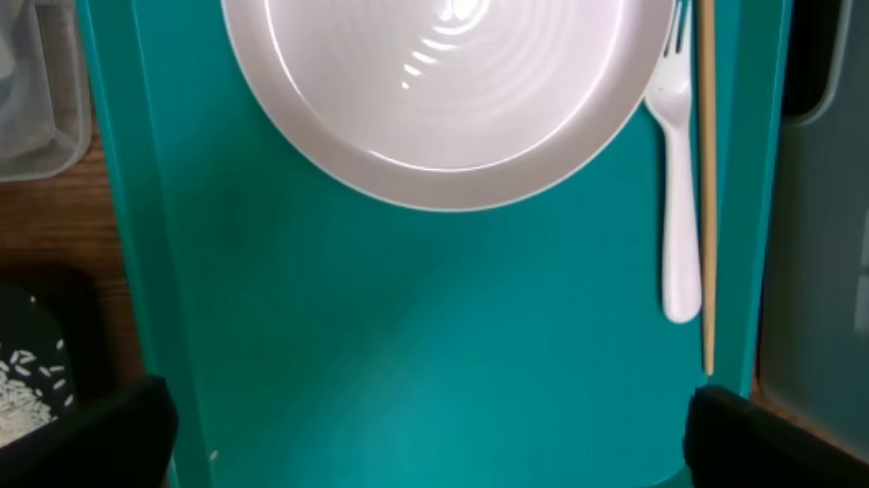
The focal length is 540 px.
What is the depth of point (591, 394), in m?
0.294
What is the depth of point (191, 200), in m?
0.244
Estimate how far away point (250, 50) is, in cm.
21.7
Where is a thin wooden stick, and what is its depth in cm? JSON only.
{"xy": [705, 131], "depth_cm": 26.0}
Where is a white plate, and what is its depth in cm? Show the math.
Position in the image: (447, 50)
Endpoints: (239, 63), (654, 63)
Apparent span = 654 - 239 = 415 px
True span: about 17.6 cm
Distance = focal length * true span / apparent span = 540 * 17.6 / 415 = 22.9 cm
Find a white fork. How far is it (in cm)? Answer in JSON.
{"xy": [676, 179], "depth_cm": 25.9}
